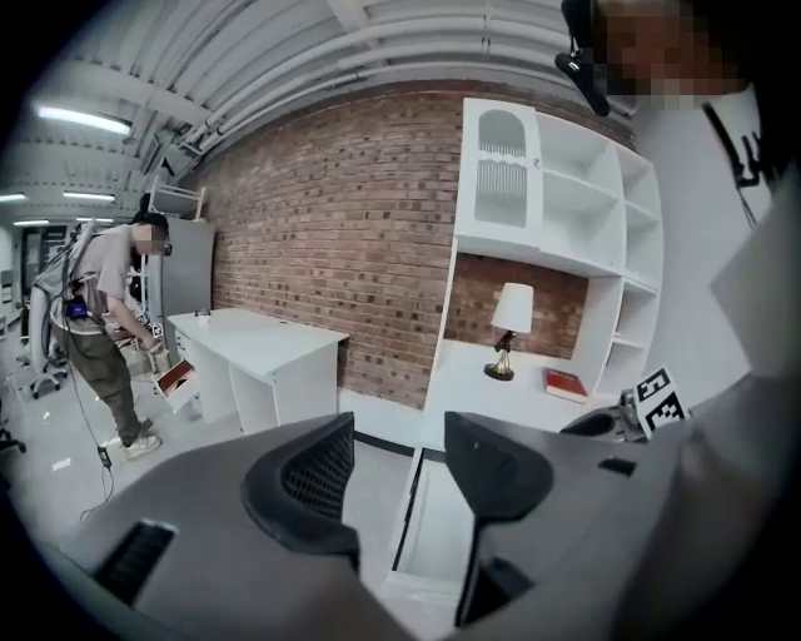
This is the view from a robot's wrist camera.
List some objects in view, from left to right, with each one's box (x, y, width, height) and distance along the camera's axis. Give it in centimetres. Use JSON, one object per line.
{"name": "white desk", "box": [168, 309, 180, 124], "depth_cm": 58.5}
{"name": "white desk", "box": [423, 339, 192, 112], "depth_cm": 63.6}
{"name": "white table lamp", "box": [484, 283, 50, 98], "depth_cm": 63.0}

